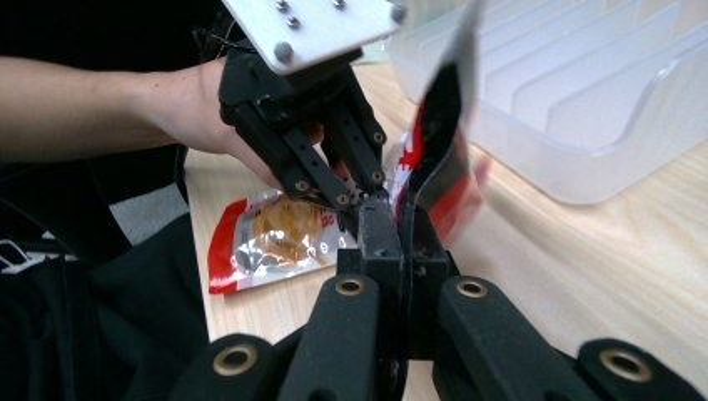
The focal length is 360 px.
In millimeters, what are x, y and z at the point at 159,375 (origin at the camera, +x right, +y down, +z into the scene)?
(-143, 129, 266)

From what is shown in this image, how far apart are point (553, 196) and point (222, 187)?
0.879 ft

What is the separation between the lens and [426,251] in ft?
0.261

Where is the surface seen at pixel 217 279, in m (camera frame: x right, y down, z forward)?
(-0.089, 0.052, 0.238)

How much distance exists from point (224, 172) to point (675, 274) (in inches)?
13.30

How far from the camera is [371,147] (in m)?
0.207

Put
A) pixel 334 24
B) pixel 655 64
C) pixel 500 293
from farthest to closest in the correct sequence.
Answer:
1. pixel 655 64
2. pixel 334 24
3. pixel 500 293

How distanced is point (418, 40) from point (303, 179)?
18.2cm

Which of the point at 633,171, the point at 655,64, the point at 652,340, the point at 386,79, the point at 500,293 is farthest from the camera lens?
the point at 386,79

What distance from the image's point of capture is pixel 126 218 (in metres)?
1.413

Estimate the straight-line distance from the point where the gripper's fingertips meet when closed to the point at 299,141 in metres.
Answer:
0.089

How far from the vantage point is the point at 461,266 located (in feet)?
0.690

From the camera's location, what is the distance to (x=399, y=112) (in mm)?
337

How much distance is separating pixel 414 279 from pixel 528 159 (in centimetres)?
17.4

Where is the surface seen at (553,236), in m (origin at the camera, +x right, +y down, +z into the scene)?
(0.114, 0.021, 0.207)

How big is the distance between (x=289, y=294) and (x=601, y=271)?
17.6 centimetres

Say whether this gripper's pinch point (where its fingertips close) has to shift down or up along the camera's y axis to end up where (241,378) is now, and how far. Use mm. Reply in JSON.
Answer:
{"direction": "down", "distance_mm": 18}

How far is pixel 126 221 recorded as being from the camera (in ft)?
4.600

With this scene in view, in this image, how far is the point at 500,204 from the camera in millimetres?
233

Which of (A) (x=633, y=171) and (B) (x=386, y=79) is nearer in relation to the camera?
(A) (x=633, y=171)

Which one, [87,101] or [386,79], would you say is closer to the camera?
[87,101]

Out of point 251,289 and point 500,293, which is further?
point 251,289

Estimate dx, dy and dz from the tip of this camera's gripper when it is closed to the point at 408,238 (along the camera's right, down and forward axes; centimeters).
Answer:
(0.4, 0.2, -2.7)

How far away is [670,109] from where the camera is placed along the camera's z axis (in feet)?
0.547

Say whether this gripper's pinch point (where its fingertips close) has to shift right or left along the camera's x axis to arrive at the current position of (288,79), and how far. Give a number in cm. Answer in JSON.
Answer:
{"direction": "left", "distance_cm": 3.8}

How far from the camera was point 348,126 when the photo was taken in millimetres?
199

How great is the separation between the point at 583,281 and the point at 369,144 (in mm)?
133
